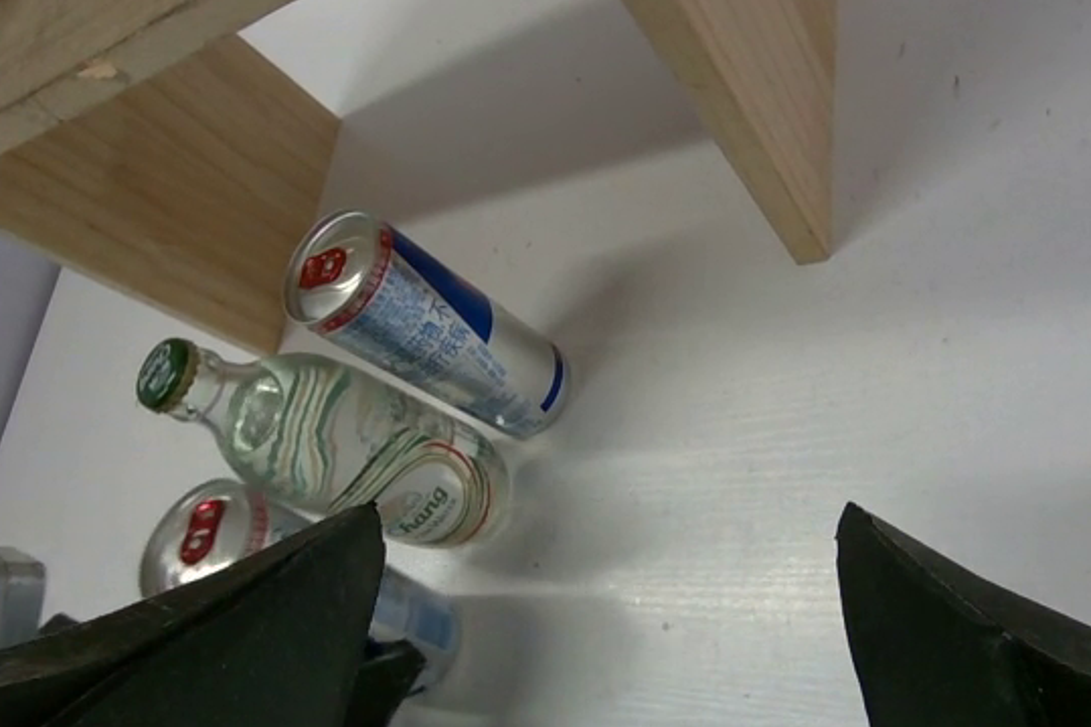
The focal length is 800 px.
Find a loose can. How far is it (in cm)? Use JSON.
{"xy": [426, 322], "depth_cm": 32.0}
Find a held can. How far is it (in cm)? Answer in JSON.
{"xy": [209, 533], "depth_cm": 28.1}
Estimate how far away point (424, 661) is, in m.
0.343
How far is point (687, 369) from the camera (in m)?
0.368
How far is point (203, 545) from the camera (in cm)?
27.9
